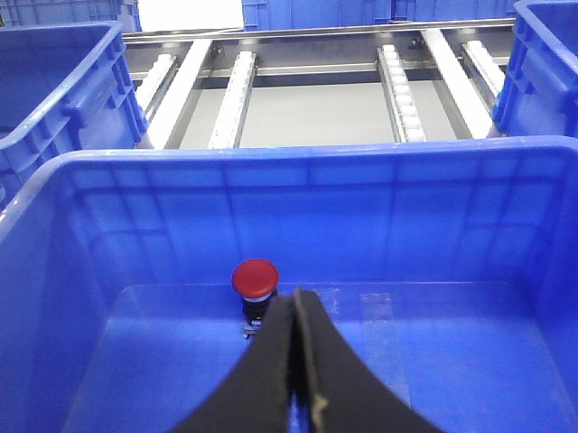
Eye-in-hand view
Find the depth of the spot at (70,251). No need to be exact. 38 cm.
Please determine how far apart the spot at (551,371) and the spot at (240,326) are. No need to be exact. Just about 27 cm.
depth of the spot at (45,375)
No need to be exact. That's 34 cm.
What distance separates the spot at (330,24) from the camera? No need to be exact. About 134 cm.
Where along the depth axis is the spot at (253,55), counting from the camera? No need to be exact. 98 cm, roughly.
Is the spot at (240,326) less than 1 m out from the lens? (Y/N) Y
